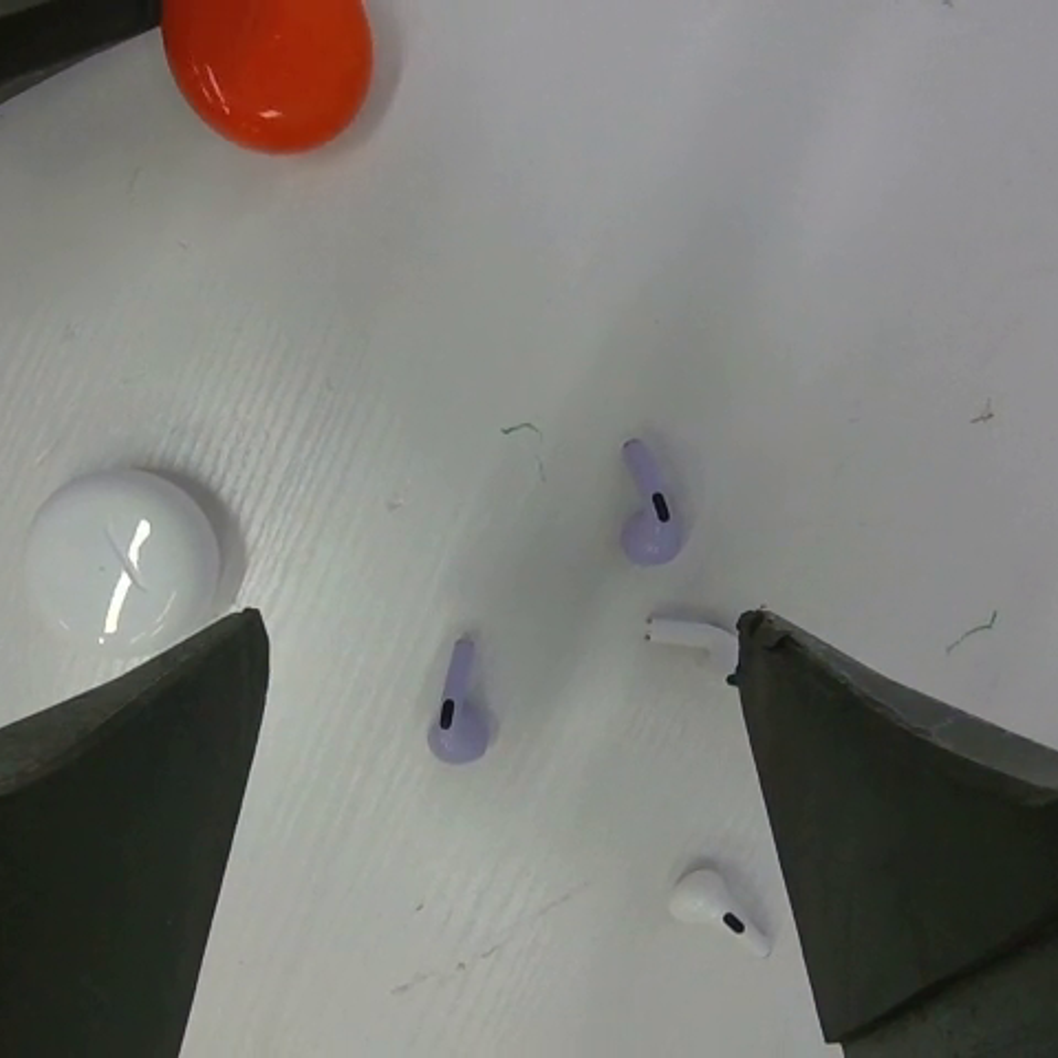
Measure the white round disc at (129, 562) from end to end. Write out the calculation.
Actual span ~ 4.7 cm
Edge pixels: (29, 546), (216, 577)
Span in pixels = sqrt((216 - 29)**2 + (577 - 546)**2) = 190 px
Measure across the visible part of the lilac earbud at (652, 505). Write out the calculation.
Actual span ~ 2.8 cm
Edge pixels: (652, 457), (652, 565)
Span in pixels = 565 - 457 = 108 px
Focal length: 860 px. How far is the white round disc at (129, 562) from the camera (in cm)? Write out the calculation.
Depth = focal length * actual span / span in pixels = 860 * 4.7 / 190 = 21.3 cm
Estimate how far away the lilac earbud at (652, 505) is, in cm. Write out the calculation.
Depth = focal length * actual span / span in pixels = 860 * 2.8 / 108 = 22.3 cm
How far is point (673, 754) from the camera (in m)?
0.24
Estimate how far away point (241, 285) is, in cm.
22.8
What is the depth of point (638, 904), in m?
0.24
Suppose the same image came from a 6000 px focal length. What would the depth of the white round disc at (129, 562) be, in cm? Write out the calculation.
Depth = focal length * actual span / span in pixels = 6000 * 4.7 / 190 = 148.4 cm
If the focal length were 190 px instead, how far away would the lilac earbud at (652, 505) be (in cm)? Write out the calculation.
Depth = focal length * actual span / span in pixels = 190 * 2.8 / 108 = 4.9 cm
